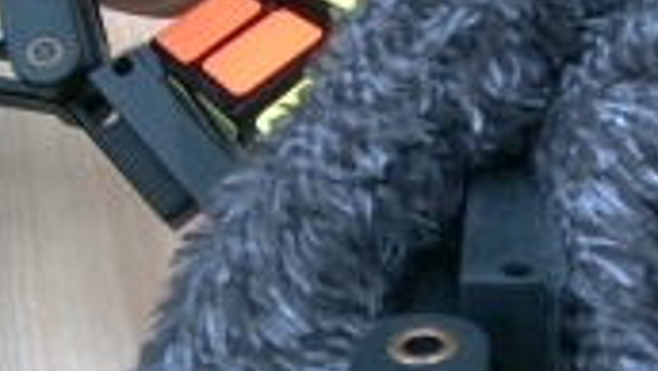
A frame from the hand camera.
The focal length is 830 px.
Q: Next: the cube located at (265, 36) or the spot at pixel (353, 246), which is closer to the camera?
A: spot at pixel (353, 246)
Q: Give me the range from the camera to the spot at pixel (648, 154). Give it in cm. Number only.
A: 8.1
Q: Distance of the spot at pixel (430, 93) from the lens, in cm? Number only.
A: 8.4
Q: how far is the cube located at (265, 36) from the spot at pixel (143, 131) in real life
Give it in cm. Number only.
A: 2.3
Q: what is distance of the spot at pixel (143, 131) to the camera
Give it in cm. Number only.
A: 13.3
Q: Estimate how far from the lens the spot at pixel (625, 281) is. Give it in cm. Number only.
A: 7.9
